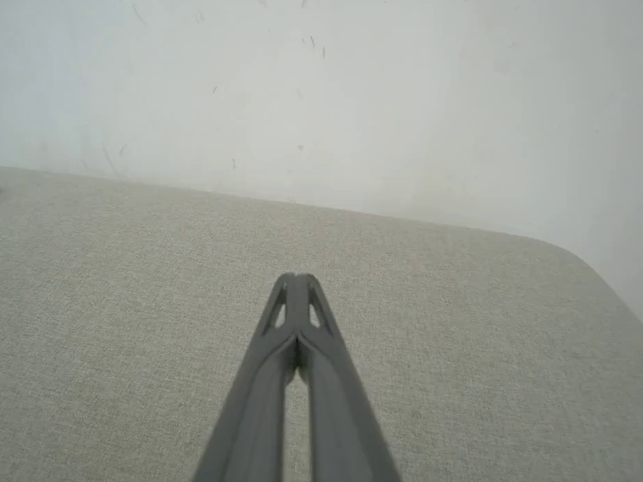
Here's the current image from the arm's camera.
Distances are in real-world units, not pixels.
- distance the point at (35, 411) to the point at (626, 334): 53.4 centimetres
- distance the point at (371, 58) to the point at (91, 202): 45.5 centimetres
- distance the point at (58, 182) to the point at (531, 212): 79.9 centimetres
- depth at the point at (626, 334): 36.4 centimetres
- the point at (58, 182) depth from viewpoint: 48.4 centimetres
